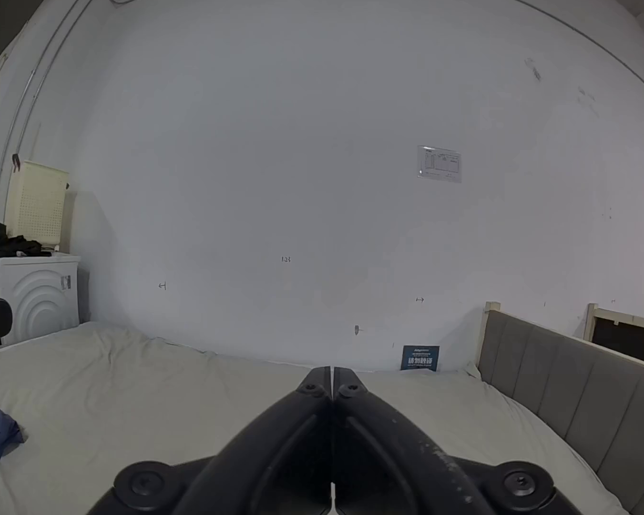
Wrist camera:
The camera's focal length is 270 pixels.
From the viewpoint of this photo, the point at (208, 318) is 1.220 metres away.
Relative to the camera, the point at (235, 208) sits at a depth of 1.214 metres.
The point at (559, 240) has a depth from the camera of 1.101 metres.
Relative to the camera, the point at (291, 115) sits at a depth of 1.194 metres.
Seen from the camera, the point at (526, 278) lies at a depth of 1.120 metres.
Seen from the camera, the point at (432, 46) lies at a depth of 1.139 metres.
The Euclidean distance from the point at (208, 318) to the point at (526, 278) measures 1.600 metres.
